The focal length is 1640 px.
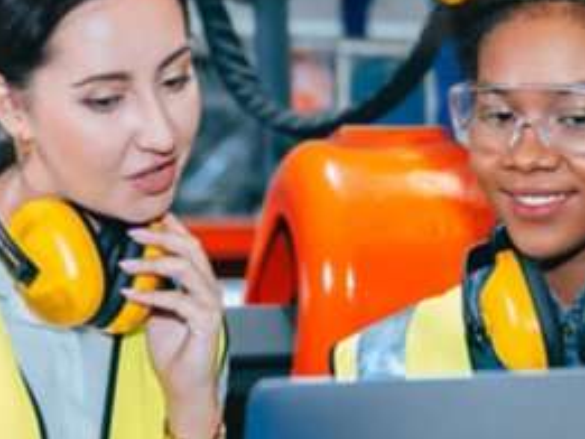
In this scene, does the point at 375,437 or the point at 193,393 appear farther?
the point at 193,393

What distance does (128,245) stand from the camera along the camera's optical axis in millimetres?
1745

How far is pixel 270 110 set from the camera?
2722mm

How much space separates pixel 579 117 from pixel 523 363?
0.30 meters

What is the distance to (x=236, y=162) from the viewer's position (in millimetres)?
3914

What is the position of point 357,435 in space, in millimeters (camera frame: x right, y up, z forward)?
(41, -136, 1032)

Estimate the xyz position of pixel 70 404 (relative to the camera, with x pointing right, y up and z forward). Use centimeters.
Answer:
(-25, -21, 181)

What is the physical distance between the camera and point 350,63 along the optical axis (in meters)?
4.02

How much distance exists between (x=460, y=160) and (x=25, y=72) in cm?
76

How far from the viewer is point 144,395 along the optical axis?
1.87 meters

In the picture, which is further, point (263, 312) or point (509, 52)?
point (263, 312)

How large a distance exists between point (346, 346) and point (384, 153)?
39cm

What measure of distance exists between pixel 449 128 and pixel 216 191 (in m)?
1.42

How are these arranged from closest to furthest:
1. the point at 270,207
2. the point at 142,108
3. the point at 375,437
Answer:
the point at 375,437
the point at 142,108
the point at 270,207

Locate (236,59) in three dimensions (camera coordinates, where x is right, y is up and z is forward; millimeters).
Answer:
(-95, 272, 2783)

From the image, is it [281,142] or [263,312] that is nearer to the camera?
[263,312]

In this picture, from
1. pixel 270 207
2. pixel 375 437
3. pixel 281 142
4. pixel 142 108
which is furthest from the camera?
pixel 281 142

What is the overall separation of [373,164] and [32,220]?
2.24ft

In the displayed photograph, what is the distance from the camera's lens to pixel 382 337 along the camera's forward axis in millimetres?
1968

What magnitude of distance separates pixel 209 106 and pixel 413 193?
173 centimetres

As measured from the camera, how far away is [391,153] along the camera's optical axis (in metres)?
2.29

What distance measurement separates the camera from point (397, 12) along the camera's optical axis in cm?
504

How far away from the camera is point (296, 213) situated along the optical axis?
2239 mm
